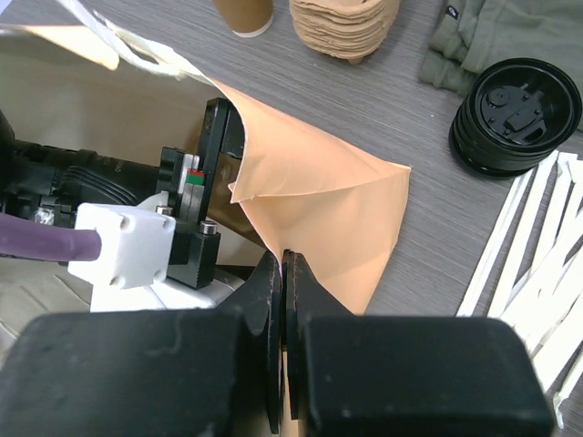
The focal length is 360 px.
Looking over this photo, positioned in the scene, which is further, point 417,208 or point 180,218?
point 417,208

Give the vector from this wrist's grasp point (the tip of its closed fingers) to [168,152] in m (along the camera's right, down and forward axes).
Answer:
(-0.050, -0.046, 0.002)

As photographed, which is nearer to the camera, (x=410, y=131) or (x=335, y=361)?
(x=335, y=361)

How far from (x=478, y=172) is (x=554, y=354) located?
17.0cm

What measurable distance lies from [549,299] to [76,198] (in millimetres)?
377

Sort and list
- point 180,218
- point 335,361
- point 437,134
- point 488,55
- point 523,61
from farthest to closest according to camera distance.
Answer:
point 437,134
point 488,55
point 523,61
point 180,218
point 335,361

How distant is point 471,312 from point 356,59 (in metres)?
0.298

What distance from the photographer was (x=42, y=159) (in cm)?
15.9

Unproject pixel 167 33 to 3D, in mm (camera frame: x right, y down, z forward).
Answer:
(-176, -259, 495)

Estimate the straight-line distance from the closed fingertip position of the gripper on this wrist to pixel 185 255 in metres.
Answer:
0.044

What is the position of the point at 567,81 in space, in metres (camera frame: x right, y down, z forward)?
(0.237, -0.118, 0.304)

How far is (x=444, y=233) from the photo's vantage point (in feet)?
1.181

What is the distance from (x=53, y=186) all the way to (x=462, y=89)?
386 millimetres

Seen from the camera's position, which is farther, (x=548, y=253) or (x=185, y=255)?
(x=548, y=253)

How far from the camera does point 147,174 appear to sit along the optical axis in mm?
177

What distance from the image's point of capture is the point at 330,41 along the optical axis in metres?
0.370

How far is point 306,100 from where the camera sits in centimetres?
42.7

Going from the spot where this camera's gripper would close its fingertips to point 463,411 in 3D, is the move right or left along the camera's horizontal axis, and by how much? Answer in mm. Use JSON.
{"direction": "right", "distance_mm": 17}

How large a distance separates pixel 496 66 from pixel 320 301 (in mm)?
322

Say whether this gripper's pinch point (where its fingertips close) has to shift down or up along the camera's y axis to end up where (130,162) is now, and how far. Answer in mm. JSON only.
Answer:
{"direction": "up", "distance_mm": 46}

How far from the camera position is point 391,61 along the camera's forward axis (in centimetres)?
41.9

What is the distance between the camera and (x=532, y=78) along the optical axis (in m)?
0.317

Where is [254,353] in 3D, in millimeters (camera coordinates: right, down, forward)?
(-5, 18, 47)

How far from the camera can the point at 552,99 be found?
0.315 metres

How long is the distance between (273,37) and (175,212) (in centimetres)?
38.2

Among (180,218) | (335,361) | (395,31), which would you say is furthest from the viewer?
(395,31)

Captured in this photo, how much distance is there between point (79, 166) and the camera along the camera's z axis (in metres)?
0.163
